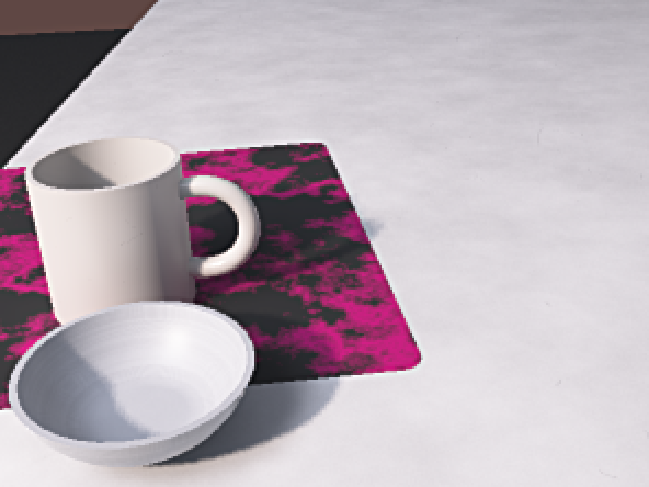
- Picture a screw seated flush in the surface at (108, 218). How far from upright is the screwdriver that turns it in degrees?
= 90
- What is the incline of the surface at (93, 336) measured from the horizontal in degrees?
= 63
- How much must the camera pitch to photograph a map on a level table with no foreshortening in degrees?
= 63
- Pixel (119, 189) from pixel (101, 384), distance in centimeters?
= 8
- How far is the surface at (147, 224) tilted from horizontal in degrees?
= 90
